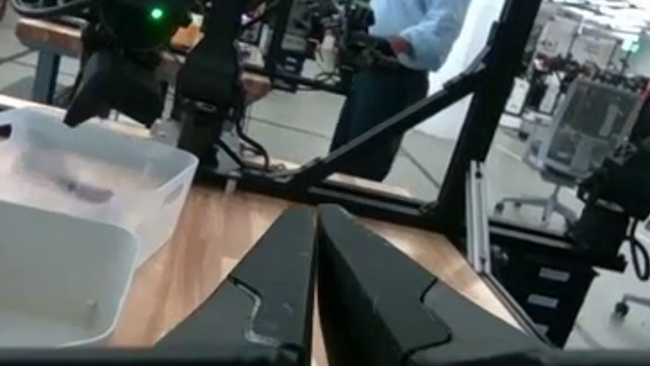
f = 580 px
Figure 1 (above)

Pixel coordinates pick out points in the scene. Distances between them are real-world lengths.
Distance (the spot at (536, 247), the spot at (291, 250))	83.4 centimeters
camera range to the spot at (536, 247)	85.7 centimeters
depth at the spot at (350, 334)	8.0 centimeters
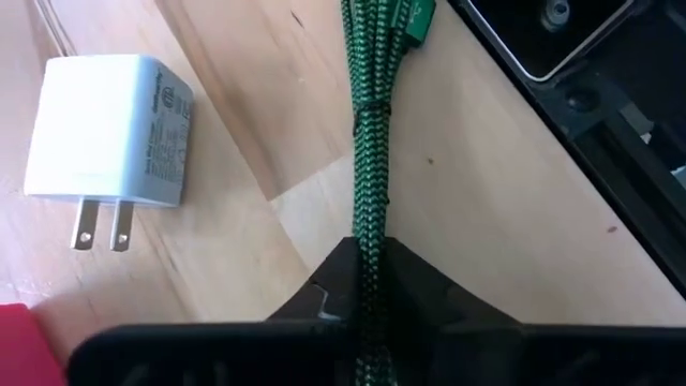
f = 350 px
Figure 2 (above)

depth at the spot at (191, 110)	12.5 centimeters
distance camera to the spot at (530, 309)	10.6 centimeters
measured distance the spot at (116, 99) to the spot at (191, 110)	2.7 centimeters
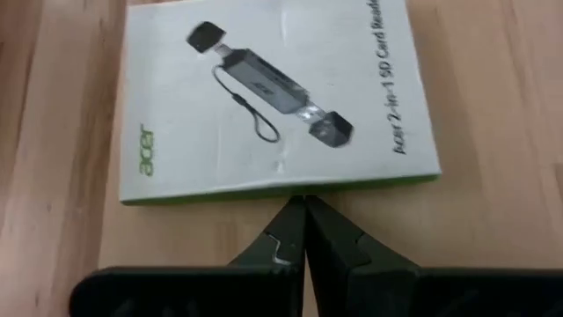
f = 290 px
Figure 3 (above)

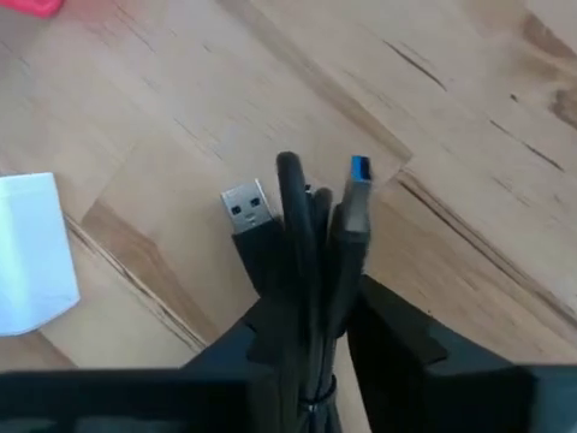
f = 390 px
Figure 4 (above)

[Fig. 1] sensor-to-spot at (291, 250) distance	8.3 centimeters
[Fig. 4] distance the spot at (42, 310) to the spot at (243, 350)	7.9 centimeters
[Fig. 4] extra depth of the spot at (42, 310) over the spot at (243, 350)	4.7 centimeters
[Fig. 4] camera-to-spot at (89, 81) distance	11.7 centimeters
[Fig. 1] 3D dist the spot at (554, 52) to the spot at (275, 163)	403.1 centimeters
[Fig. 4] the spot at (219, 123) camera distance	11.4 centimeters
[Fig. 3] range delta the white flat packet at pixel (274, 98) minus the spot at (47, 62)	-3.0 centimeters
